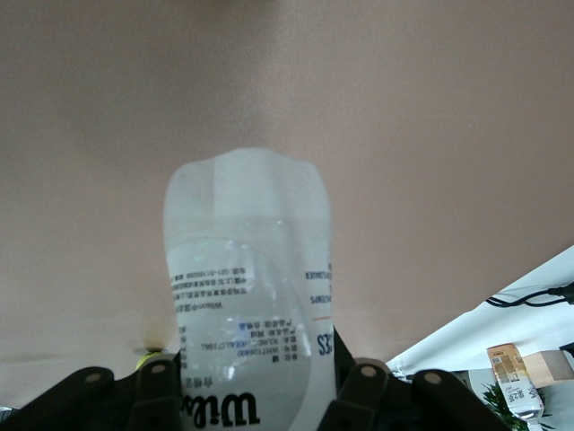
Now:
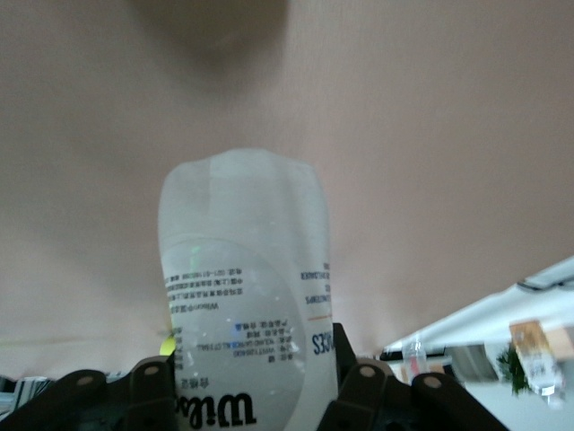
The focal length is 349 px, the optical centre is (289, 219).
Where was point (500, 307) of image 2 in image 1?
[475, 328]
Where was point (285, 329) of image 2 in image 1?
moved
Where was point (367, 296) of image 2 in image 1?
[344, 311]
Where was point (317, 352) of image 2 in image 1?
moved
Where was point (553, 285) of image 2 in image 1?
[521, 302]
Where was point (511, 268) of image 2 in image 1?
[479, 283]
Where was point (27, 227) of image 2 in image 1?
[14, 224]
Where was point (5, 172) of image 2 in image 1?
out of view
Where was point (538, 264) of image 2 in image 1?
[503, 279]
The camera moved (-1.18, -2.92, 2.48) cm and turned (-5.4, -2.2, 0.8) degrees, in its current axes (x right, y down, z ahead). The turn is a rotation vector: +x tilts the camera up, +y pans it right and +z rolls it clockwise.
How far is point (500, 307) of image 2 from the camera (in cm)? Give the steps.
Match in image 1: (475, 328)
Lens distortion: small
Without the rotation = (475, 328) rotated by (5.4, 2.2, -0.8) degrees = (489, 292)
Parallax in y = 292 - 307 = -15 px
Pixels from centre = 292 - 219 = 73 px
Depth = (focal length × move down - pixels from centre × move ahead) / parallax = (349 × (-2.92) - 73 × 2.48) / (-15) = (-1019.08 - 181.04) / (-15) = -1200.12 / (-15) = 80.0 cm
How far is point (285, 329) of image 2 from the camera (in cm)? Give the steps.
Match in image 1: it moved, so can't triangulate
Estimated depth ≈ 10.1 cm
